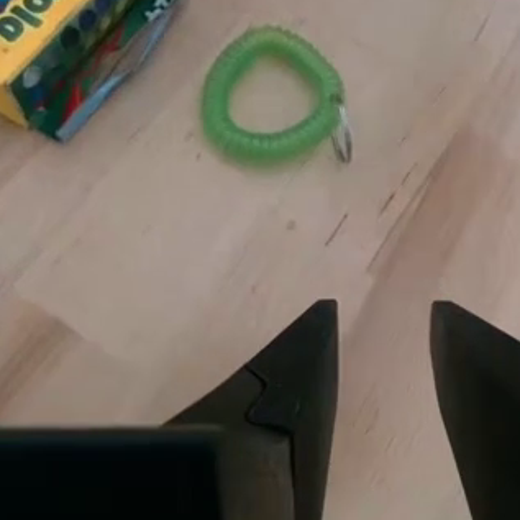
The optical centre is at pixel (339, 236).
**Determine the vector, in m, from the camera's origin to the green coil, with components along x forward, y left, z up.**
(0.180, 0.027, 0.030)

